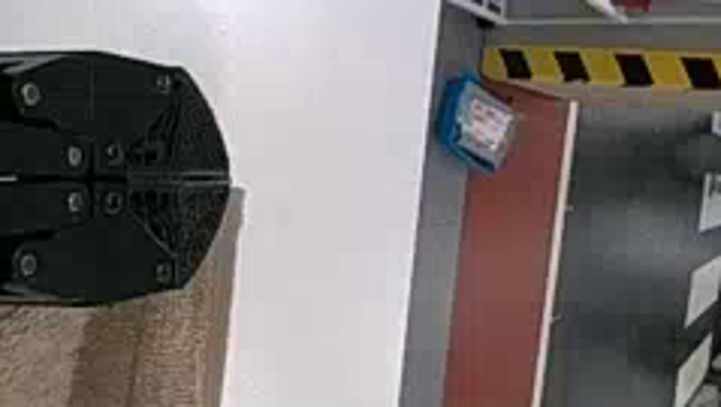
Query: Is pixel [716, 185] less than 10 m out from the lens?
Options: No | Yes
Result: Yes
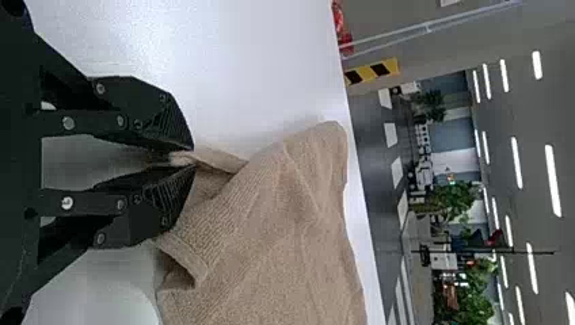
Query: Is pixel [354, 103] less than 2 m out from the lens?
Options: Yes | No
Result: No
